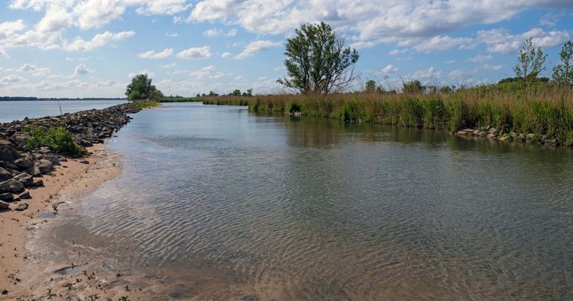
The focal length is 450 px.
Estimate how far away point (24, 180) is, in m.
8.562
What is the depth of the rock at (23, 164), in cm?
968.8
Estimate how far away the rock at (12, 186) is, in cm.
791.4
